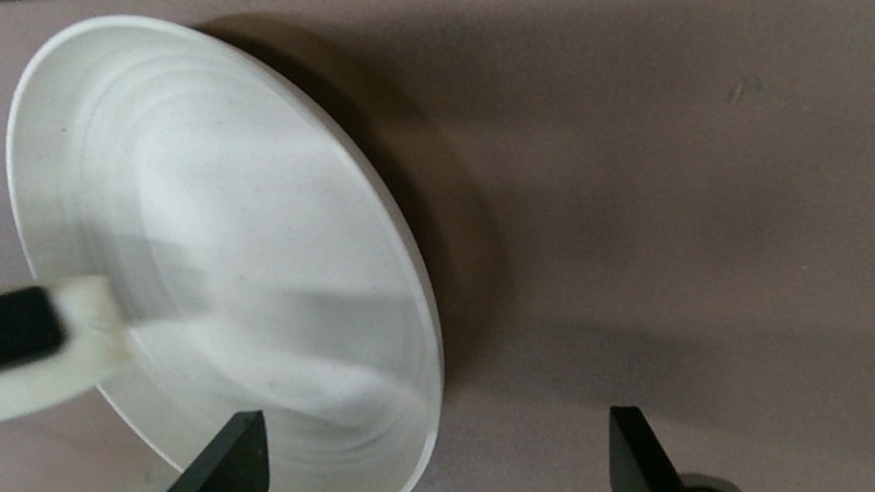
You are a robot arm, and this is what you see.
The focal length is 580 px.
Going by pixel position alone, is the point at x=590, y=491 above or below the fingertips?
below
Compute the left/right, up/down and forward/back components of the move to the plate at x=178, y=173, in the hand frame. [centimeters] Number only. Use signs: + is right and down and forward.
-10.4, -6.5, 6.9
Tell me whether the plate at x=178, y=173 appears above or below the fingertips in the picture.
above
